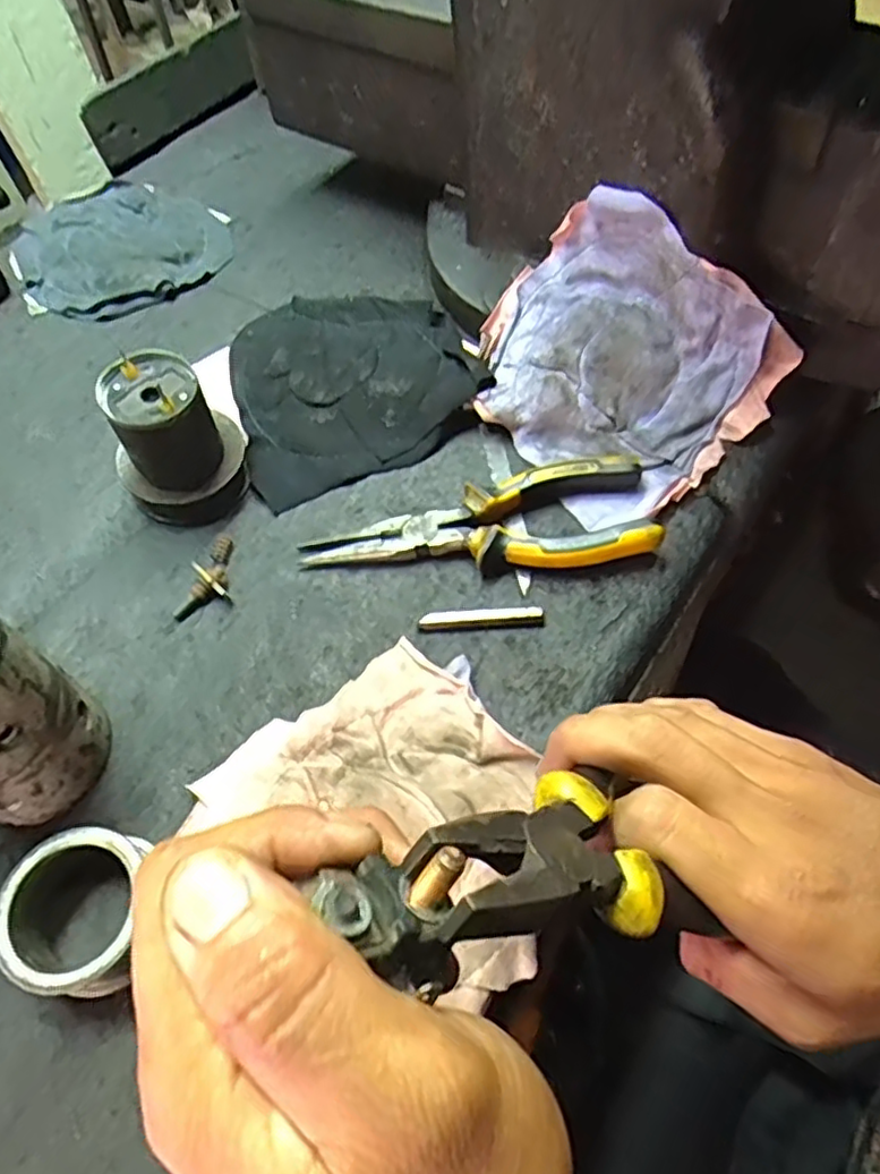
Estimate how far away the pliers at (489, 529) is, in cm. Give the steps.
Opposite edges: (304, 568), (648, 519)
Physical size across the view ≈ 19.1 cm
Apparent size = √((648 − 304)² + (568 − 519)²) = 347 px
Focal length ≈ 720 px
Distance from the camera = focal length × physical size ÷ apparent size = 720 × 19.1 ÷ 347 = 39.6 cm
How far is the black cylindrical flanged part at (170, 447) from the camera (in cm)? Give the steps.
Opposite edges: (113, 362), (225, 517)
Physical size across the view ≈ 10.8 cm
Apparent size = √((225 − 113)² + (517 − 362)²) = 191 px
Distance from the camera = focal length × physical size ÷ apparent size = 720 × 10.8 ÷ 191 = 40.7 cm
